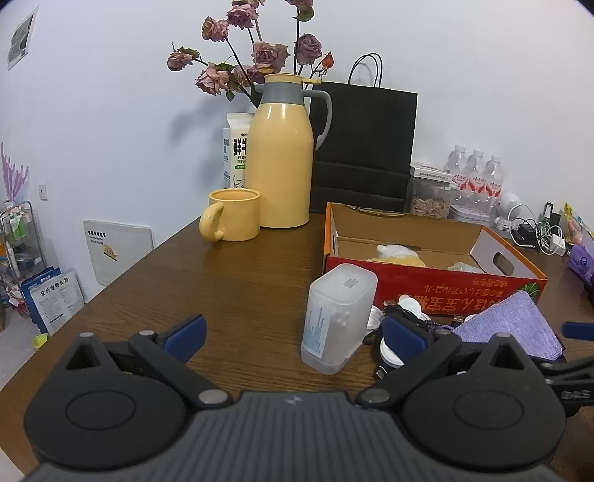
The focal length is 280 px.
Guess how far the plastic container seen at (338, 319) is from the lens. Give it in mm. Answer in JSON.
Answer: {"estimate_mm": 207}
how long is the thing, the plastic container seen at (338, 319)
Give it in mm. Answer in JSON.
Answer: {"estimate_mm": 102}
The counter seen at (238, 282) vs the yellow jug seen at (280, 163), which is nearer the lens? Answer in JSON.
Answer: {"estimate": "counter"}
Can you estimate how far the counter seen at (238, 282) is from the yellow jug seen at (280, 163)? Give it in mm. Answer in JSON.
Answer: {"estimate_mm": 253}
